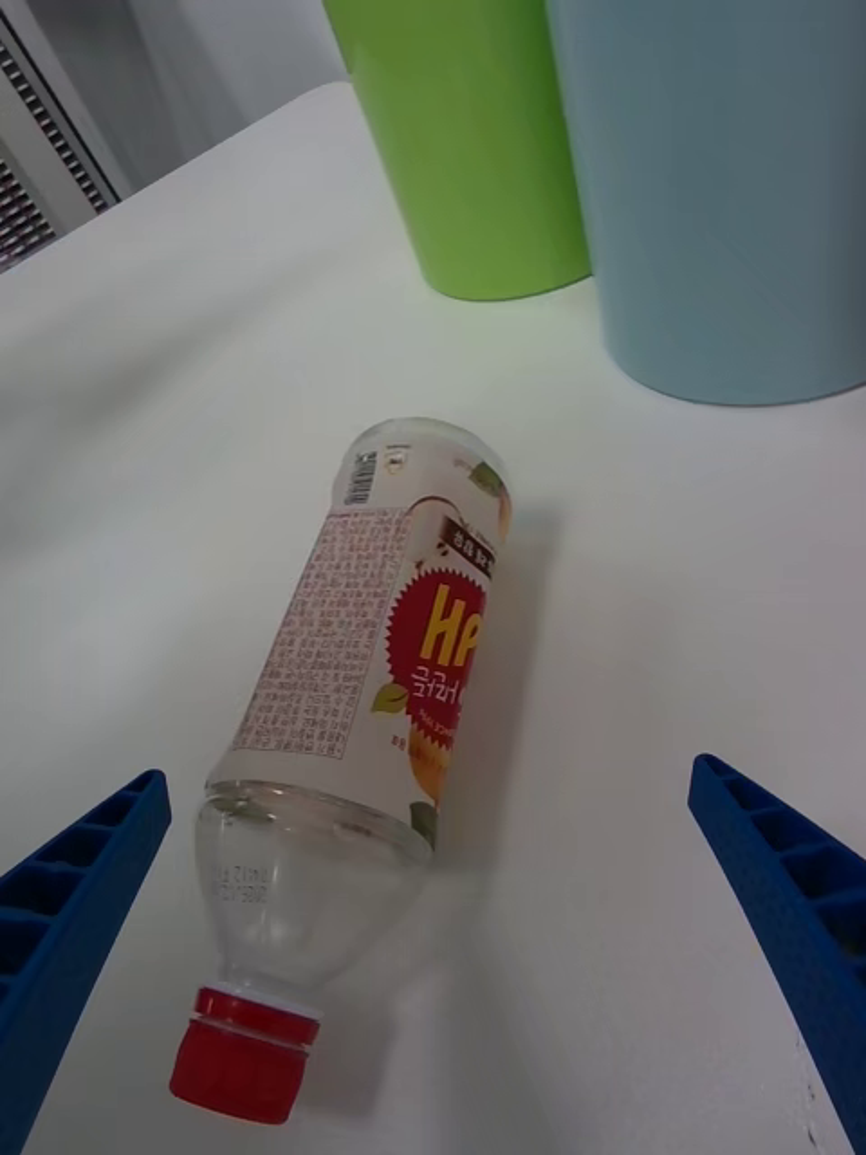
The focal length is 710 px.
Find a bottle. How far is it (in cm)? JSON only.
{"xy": [325, 807], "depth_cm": 18.0}
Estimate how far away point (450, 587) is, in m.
0.226
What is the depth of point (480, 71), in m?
0.316
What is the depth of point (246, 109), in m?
1.155
